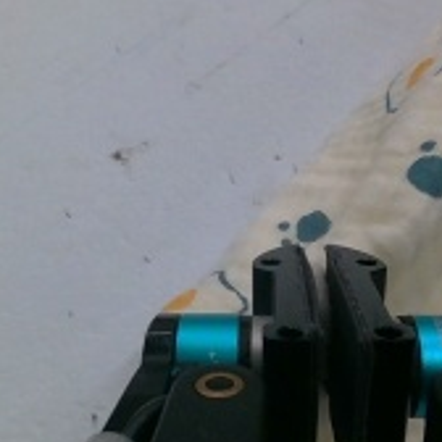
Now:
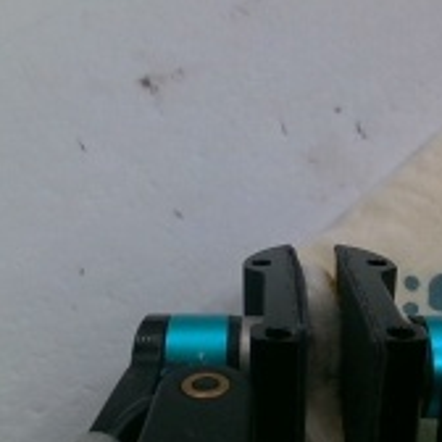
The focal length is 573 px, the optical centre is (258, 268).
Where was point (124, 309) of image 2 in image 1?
[105, 339]
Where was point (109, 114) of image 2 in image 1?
[88, 185]
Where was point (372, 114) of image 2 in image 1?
[306, 157]
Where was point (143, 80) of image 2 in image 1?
[115, 154]
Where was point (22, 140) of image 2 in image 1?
[20, 215]
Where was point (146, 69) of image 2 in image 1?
[117, 145]
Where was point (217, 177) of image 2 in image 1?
[177, 226]
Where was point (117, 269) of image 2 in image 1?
[98, 309]
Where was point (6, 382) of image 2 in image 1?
[14, 406]
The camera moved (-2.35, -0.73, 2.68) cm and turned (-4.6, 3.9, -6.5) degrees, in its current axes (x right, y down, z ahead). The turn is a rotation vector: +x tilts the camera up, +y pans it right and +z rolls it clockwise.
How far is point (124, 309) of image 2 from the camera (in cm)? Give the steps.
Match in image 1: (105, 339)
Lens distortion: small
Without the rotation = (105, 339) rotated by (4.6, -3.9, 6.5) degrees = (59, 274)
Disparity in x = 59 − 124 = -65 px
Pixels from centre = 59 − 258 = -199 px
Depth = (focal length × move right − pixels from centre × move ahead) ÷ disparity = (573 × (-2.35) − (-199) × 2.68) ÷ (-65) = (-1346.55 − (-533.32)) ÷ (-65) = -813.23 ÷ (-65) = 12.5 cm
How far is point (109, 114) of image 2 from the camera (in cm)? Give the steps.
Match in image 1: (88, 185)
Lens distortion: small
Without the rotation = (88, 185) rotated by (4.6, -3.9, 6.5) degrees = (55, 113)
Disparity in x = 55 − 109 = -54 px
Pixels from centre = 55 − 258 = -203 px
Depth = (focal length × move right − pixels from centre × move ahead) ÷ disparity = (573 × (-2.35) − (-203) × 2.68) ÷ (-54) = (-1346.55 − (-544.04)) ÷ (-54) = -802.51 ÷ (-54) = 14.9 cm
